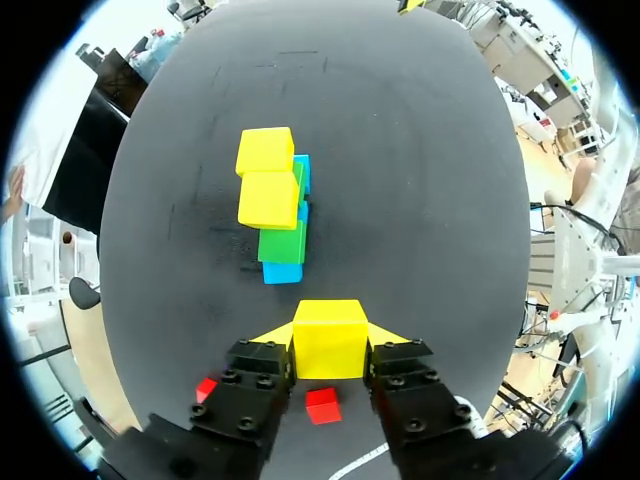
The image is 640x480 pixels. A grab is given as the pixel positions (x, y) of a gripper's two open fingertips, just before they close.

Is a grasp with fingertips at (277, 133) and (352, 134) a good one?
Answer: No

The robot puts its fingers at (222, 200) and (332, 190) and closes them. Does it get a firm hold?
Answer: Yes

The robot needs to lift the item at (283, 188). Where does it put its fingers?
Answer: [[236, 189], [315, 186]]

